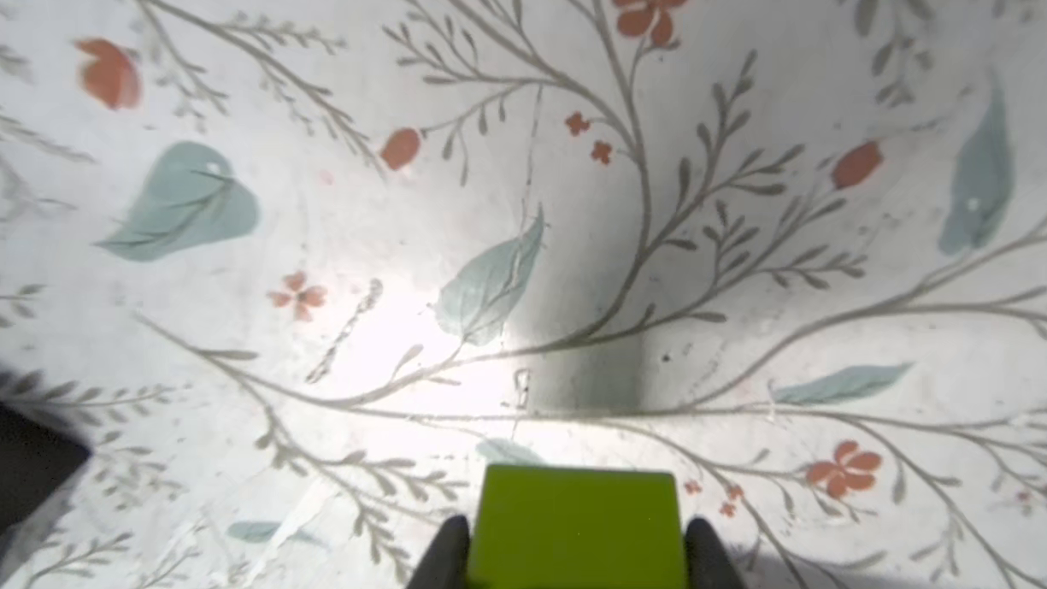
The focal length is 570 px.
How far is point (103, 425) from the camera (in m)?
0.130
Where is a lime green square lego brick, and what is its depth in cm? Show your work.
Position in the image: (576, 529)
Edges: (475, 528), (680, 534)
Apparent size = √((680 − 475)² + (534 − 528)²) = 205 px
Real size ≈ 3.1 cm
Depth = focal length × real size ÷ apparent size = 570 × 3.1 ÷ 205 = 8.6 cm
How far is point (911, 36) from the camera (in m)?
0.099
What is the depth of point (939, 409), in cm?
12.6
